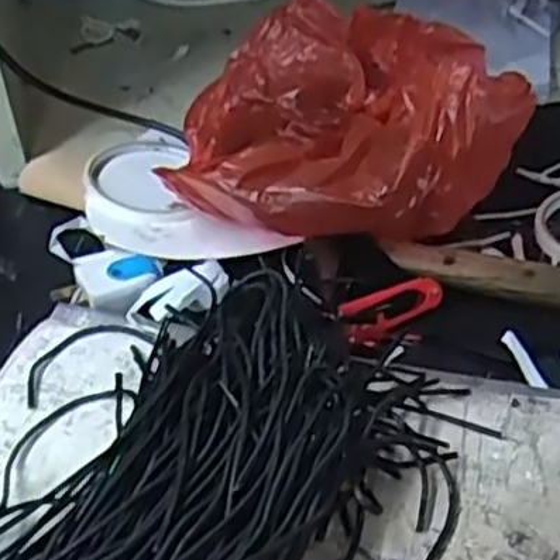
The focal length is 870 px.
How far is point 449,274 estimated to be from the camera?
48.2cm

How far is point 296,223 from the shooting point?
1.549 ft

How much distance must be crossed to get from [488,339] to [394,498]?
0.440 ft

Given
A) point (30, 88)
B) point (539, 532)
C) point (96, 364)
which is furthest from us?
point (30, 88)

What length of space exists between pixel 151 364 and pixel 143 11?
454mm

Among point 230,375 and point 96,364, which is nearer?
point 230,375

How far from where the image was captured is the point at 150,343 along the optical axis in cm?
43.3

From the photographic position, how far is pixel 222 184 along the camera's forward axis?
474 mm

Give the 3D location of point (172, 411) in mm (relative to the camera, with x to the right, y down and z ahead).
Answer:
(-45, 55, 361)

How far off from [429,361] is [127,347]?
0.154 meters

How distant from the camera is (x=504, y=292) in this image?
1.553 feet

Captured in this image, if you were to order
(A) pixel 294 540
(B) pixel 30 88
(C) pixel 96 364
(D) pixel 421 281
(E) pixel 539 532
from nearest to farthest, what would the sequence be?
(A) pixel 294 540 < (E) pixel 539 532 < (C) pixel 96 364 < (D) pixel 421 281 < (B) pixel 30 88

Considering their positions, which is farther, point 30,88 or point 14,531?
point 30,88

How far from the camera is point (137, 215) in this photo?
54.4 centimetres

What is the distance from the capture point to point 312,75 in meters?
0.584

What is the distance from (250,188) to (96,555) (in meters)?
0.226

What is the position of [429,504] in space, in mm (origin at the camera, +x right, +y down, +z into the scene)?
(62, 93, 355)

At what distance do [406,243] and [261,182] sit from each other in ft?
0.288

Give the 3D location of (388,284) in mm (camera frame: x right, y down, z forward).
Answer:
(60, 3, 481)

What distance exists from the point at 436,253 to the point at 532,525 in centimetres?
18.9

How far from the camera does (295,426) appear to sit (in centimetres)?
34.1

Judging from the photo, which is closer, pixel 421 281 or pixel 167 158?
pixel 421 281

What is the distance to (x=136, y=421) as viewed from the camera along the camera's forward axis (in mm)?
367
